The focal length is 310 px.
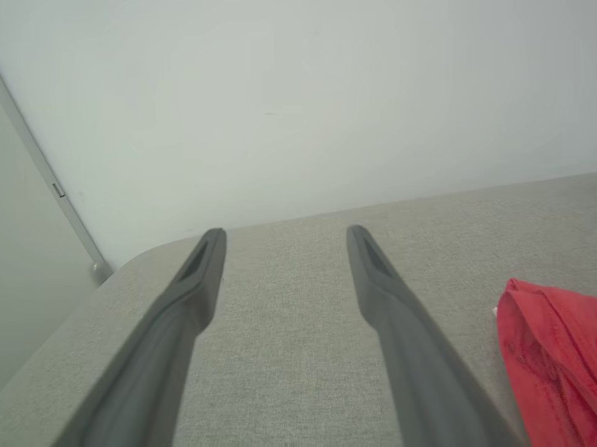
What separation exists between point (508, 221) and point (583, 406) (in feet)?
0.837

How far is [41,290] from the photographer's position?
671 mm

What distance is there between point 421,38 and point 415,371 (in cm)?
62.5

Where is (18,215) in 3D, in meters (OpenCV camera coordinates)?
(-0.596, -0.018, 0.636)

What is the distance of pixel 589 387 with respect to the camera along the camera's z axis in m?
0.151

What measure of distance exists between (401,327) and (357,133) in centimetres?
60.0

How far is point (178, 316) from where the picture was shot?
0.259ft

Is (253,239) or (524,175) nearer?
(253,239)

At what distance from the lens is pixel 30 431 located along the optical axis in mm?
259

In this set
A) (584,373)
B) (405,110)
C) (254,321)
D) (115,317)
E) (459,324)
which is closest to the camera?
(584,373)

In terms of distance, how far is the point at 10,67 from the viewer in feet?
1.990

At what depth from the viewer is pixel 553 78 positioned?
0.540 metres

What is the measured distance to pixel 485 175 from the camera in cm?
64.4

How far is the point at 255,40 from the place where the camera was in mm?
553

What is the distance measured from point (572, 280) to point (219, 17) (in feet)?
2.098

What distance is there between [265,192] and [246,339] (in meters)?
0.457

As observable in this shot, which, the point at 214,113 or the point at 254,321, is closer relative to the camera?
the point at 254,321

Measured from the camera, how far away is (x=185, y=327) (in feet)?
0.263

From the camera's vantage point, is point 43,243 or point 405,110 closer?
point 405,110

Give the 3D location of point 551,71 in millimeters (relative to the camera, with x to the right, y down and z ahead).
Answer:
(471, -284, 534)

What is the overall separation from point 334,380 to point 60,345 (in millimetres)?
342

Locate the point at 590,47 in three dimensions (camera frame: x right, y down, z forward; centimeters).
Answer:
(53.0, -32.0, 50.9)

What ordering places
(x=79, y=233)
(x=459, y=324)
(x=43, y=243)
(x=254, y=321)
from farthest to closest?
(x=79, y=233)
(x=43, y=243)
(x=254, y=321)
(x=459, y=324)
